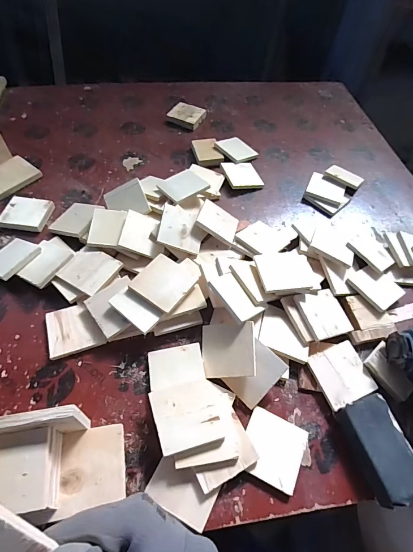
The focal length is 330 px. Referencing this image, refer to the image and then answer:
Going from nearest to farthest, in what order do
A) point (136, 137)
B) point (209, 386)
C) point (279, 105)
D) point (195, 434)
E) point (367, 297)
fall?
point (195, 434), point (209, 386), point (367, 297), point (136, 137), point (279, 105)

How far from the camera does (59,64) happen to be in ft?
5.87

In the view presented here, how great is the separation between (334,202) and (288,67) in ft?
4.61

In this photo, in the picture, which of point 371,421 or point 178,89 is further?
point 178,89

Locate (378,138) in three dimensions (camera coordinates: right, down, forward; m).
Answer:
(0.502, -0.401, 0.958)

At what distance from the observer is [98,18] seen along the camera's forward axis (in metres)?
1.57

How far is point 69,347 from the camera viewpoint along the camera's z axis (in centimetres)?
54.9

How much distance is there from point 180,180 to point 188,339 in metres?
0.37

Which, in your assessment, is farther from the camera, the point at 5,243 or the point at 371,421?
the point at 5,243

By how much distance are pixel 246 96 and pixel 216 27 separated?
3.123 feet

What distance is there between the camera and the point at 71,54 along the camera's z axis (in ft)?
5.88

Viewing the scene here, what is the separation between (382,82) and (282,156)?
109.6 centimetres

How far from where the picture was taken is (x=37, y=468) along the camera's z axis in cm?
40.4

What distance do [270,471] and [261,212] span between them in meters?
0.53

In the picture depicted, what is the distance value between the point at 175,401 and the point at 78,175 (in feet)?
1.96

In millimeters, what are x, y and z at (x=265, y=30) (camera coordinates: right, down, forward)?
(304, -1271, 1699)

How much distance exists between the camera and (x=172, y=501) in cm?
43.6

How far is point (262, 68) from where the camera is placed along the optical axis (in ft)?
5.97

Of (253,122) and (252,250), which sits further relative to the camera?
(253,122)

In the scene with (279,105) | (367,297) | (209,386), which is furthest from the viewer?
(279,105)

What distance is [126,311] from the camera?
556 millimetres

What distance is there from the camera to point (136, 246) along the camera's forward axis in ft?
2.11

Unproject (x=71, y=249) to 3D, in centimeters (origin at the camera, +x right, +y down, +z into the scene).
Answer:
(-26.6, -5.2, 64.4)
